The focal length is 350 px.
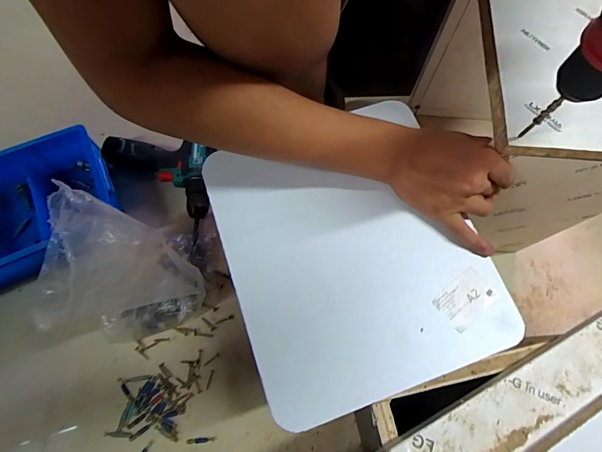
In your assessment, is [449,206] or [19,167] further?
[19,167]

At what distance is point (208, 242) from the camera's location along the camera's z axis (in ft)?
1.960

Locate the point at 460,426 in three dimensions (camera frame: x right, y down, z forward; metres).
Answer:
(0.155, 0.194, 0.336)

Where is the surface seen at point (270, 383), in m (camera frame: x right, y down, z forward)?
(-0.029, 0.148, 0.326)

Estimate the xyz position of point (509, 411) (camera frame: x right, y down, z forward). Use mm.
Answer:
(205, 182, 341)

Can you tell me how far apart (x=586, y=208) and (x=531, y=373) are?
0.226 m

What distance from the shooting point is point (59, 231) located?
1.369 ft

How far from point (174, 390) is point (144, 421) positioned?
0.056m

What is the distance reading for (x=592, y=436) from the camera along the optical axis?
12.49 inches

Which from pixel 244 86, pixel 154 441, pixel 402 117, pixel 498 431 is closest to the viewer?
pixel 244 86

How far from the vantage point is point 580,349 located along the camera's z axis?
1.182 ft

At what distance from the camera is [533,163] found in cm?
35.3

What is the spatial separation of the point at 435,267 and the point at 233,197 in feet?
0.756

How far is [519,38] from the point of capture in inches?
14.53

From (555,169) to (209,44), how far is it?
35.7cm

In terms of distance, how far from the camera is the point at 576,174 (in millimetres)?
366

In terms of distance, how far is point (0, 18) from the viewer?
502 mm

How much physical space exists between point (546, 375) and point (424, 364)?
0.441 feet

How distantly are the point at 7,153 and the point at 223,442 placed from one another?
55.3cm

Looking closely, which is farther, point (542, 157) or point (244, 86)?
point (542, 157)

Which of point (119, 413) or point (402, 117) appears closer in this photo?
point (402, 117)

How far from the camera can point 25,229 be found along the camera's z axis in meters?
0.588

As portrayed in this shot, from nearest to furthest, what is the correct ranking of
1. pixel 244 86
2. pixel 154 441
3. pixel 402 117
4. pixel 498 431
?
1. pixel 244 86
2. pixel 498 431
3. pixel 402 117
4. pixel 154 441
